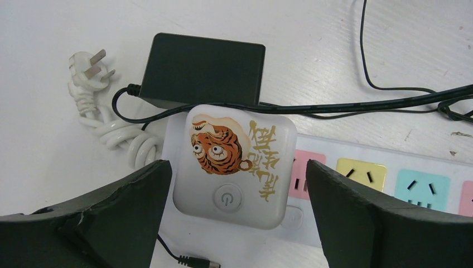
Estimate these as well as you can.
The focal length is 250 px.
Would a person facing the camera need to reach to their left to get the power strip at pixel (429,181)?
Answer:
yes
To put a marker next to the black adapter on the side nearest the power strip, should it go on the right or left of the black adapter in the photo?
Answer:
right
